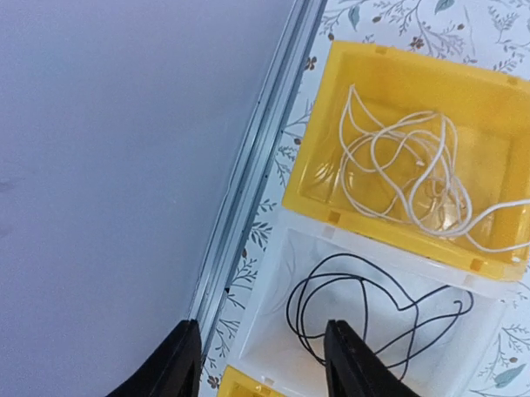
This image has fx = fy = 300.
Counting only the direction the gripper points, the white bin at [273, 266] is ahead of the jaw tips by 3.1 in.
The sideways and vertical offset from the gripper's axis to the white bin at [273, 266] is 0.3 in right and 1.5 in down.
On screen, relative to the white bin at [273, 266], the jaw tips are lower.
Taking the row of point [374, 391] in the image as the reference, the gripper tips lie above it.
